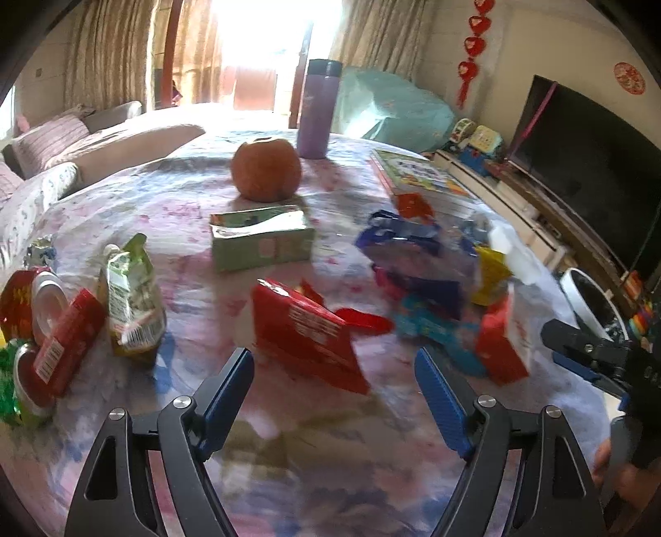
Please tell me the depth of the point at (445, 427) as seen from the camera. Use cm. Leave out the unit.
7.8
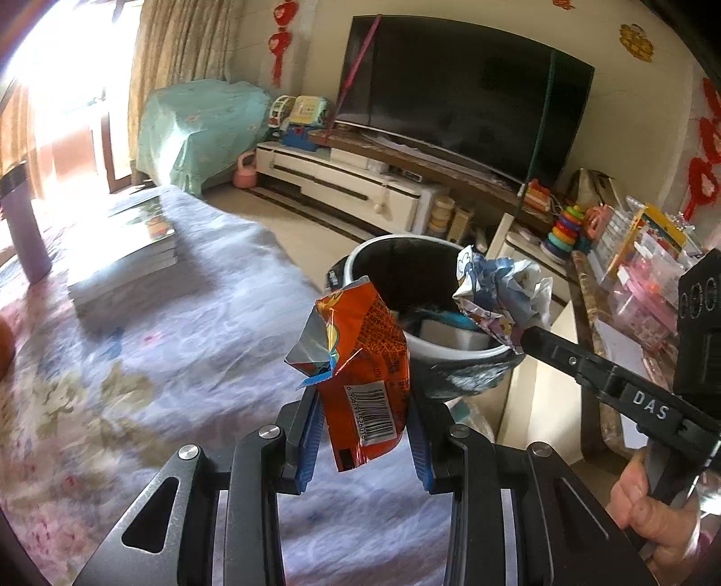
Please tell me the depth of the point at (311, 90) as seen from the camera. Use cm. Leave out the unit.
137.9
